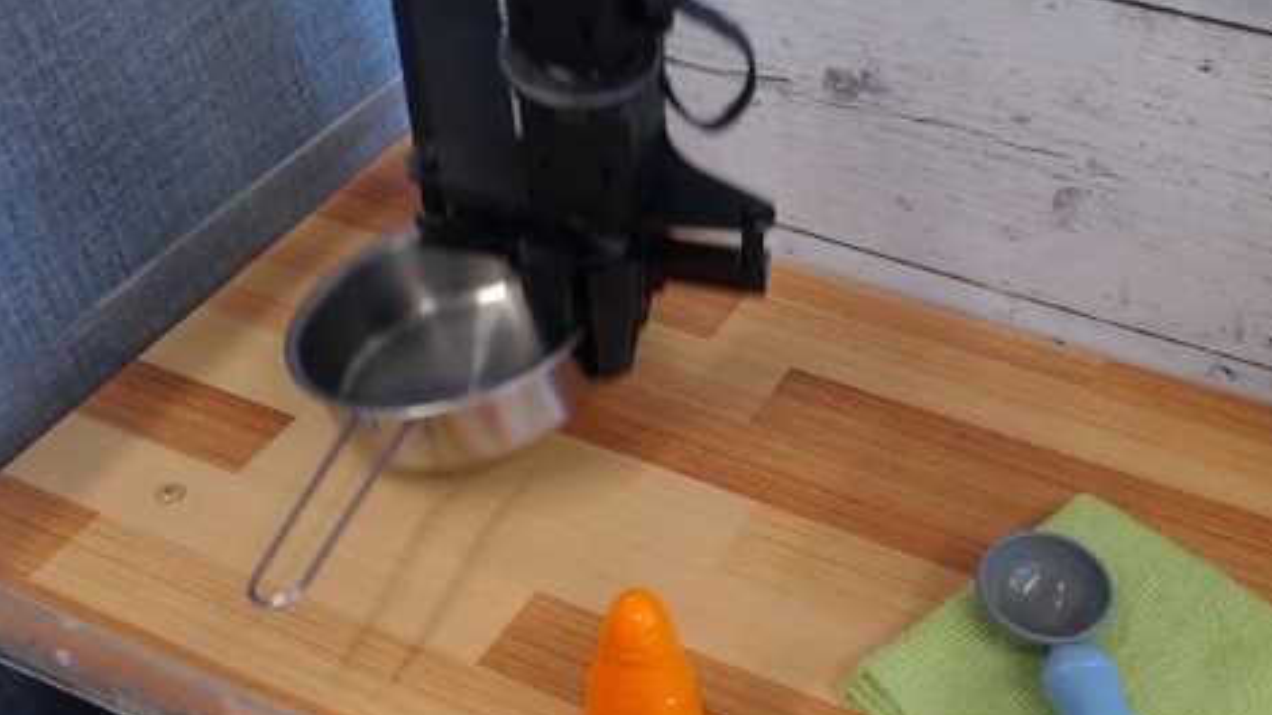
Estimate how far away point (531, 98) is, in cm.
41.1
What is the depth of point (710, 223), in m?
0.449
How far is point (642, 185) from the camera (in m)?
0.455
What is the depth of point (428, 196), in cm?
46.5
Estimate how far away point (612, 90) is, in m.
0.409
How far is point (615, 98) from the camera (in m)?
0.411
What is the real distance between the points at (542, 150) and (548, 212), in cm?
2.1
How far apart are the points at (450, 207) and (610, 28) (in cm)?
9.6
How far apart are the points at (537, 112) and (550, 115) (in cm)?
0.4
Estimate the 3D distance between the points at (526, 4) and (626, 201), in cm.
6.3
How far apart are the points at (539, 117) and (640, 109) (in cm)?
2.8
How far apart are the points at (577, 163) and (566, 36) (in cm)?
4.0
